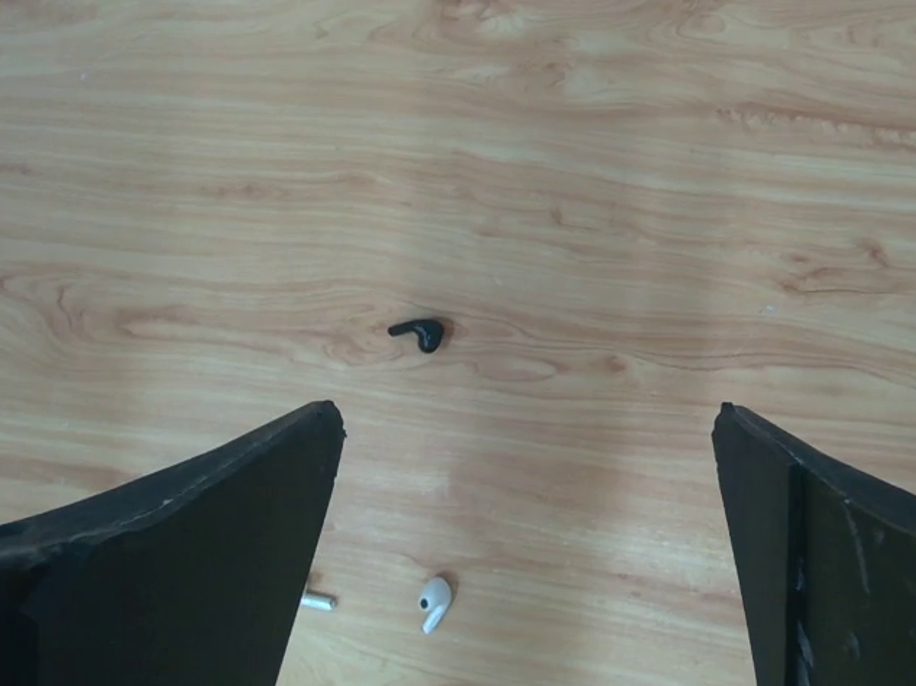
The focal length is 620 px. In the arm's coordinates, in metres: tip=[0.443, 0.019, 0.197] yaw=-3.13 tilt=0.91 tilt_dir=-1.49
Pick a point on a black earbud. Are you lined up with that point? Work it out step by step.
Black earbud: pixel (421, 335)
Going straight down, the gripper lands at: (569, 388)
Offset right in the picture ≈ -0.077 m
Offset up in the picture ≈ 0.030 m
Picture right, in the arm's axes = (cos(yaw), sin(yaw)) = (cos(-3.13), sin(-3.13)) = (-1.000, -0.012)
Picture up, in the arm's axes = (-sin(yaw), cos(yaw)) = (0.012, -1.000)
Move = offset right * picture right + offset up * picture up = -0.077 * (-1.000, -0.012) + 0.030 * (0.012, -1.000) = (0.077, -0.029) m
Goal = tip + move = (0.443, 0.019) + (0.077, -0.029) = (0.520, -0.010) m
Distance to move = sqrt(0.077^2 + (-0.029)^2) = 0.082 m
Lined up (within 0.02 m)? 0.082 >= 0.02, so no
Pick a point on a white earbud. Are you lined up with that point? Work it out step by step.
White earbud: pixel (433, 601)
Going straight down, the gripper lands at: (569, 388)
Offset right in the picture ≈ -0.074 m
Offset up in the picture ≈ -0.113 m
Picture right, in the arm's axes = (cos(yaw), sin(yaw)) = (cos(-3.13), sin(-3.13)) = (-1.000, -0.012)
Picture up, in the arm's axes = (-sin(yaw), cos(yaw)) = (0.012, -1.000)
Move = offset right * picture right + offset up * picture up = -0.074 * (-1.000, -0.012) + (-0.113) * (0.012, -1.000) = (0.073, 0.114) m
Goal = tip + move = (0.443, 0.019) + (0.073, 0.114) = (0.516, 0.133) m
Distance to move = sqrt(0.073^2 + 0.114^2) = 0.135 m
Lined up (within 0.02 m)? 0.135 >= 0.02, so no
